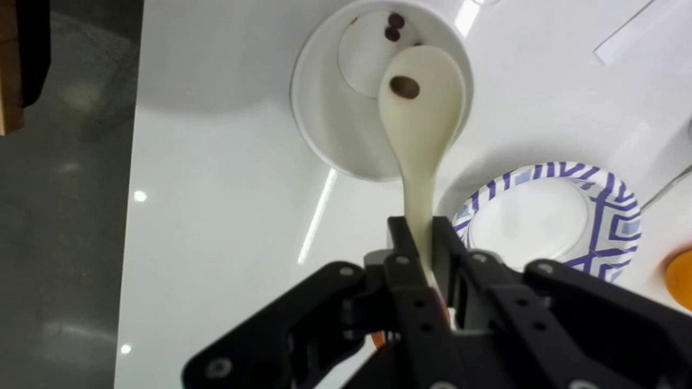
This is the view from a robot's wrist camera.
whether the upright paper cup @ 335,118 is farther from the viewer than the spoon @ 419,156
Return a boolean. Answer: true
